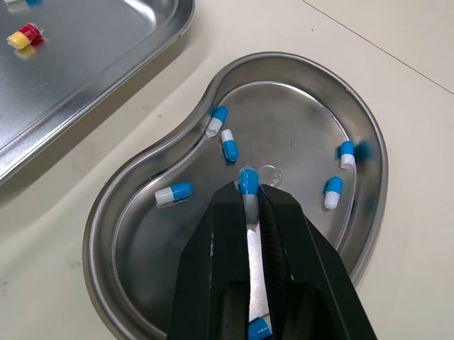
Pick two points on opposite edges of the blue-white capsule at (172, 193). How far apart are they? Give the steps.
True size ≈ 2.0 cm
Edges: (155, 199), (192, 187)
Size in the image = sqrt((192 - 155)^2 + (199 - 187)^2) = 39 px
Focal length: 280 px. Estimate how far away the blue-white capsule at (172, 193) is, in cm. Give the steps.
Depth = focal length * true size / size in the image = 280 * 2.0 / 39 = 14.4 cm
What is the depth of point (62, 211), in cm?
13.8
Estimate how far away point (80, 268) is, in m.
0.13
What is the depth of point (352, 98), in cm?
17.8
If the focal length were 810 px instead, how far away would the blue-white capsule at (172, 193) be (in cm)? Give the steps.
Depth = focal length * true size / size in the image = 810 * 2.0 / 39 = 41.5 cm
